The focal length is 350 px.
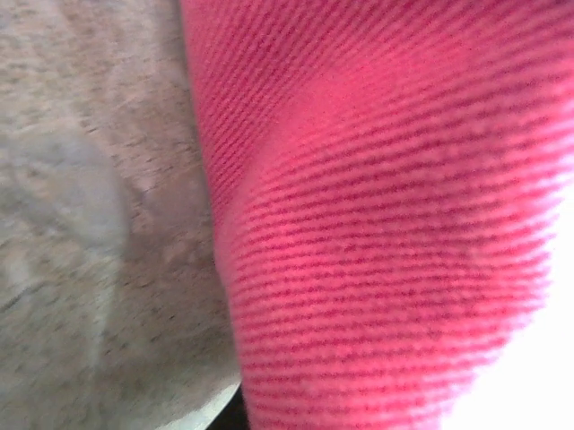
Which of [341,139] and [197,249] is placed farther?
[197,249]

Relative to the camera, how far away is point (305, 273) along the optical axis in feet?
0.201

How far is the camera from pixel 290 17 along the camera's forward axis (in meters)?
0.069

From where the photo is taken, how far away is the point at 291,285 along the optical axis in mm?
61

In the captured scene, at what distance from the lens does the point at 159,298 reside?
0.244 ft

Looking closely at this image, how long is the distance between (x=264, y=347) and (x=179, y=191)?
3.7 cm

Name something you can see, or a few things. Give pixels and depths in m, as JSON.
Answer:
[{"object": "pink ribbed fabric", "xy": [386, 234], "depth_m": 0.059}]

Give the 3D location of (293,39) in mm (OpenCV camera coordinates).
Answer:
(1, -35, 70)

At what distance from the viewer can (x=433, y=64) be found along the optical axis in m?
0.056

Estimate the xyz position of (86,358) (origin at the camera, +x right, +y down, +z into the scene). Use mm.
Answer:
(-36, 25, 62)

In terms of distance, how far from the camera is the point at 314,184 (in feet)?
0.205

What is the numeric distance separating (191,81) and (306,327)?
0.056 metres

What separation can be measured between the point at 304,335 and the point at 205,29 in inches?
2.48

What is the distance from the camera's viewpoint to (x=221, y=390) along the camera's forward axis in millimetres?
95

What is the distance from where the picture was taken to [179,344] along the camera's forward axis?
8.1 centimetres

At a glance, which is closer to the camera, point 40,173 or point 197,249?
point 40,173

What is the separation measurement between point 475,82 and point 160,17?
5.9cm
